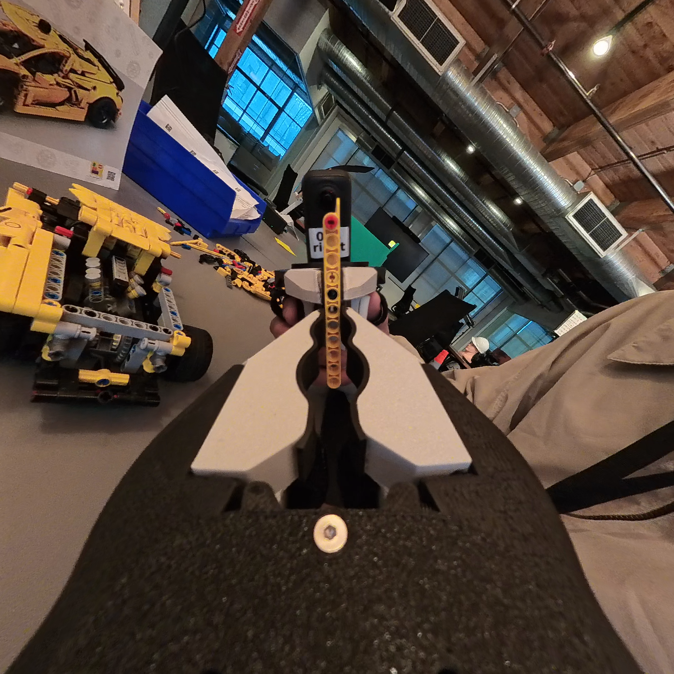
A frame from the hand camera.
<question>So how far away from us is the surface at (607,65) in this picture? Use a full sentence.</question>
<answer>From where the picture was taken, the surface at (607,65) is about 2522 millimetres away.</answer>
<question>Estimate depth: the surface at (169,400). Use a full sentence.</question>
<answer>The surface at (169,400) appears at a camera distance of 209 millimetres.</answer>
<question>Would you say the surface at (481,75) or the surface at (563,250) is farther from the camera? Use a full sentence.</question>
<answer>Comparing the surface at (481,75) with the surface at (563,250), the object at greater depth is the surface at (563,250).</answer>
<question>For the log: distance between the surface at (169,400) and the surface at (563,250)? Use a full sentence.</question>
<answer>Taking depth into account, the surface at (169,400) and the surface at (563,250) are 5812 millimetres apart.</answer>
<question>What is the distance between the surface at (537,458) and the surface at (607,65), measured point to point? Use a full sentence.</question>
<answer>From the surface at (537,458) to the surface at (607,65) it is 4049 millimetres.</answer>
